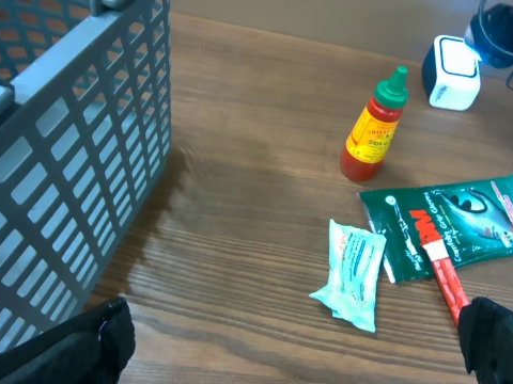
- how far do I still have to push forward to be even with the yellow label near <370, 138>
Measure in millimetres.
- 377 mm
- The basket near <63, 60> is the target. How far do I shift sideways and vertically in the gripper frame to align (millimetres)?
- 129 mm to the left / 55 mm up
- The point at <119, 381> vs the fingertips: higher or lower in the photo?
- lower
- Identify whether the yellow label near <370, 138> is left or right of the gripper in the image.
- right
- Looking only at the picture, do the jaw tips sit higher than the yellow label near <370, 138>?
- no
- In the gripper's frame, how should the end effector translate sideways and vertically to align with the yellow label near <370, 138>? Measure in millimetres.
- 91 mm to the right / 66 mm down
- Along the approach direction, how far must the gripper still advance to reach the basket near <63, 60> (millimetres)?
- 129 mm
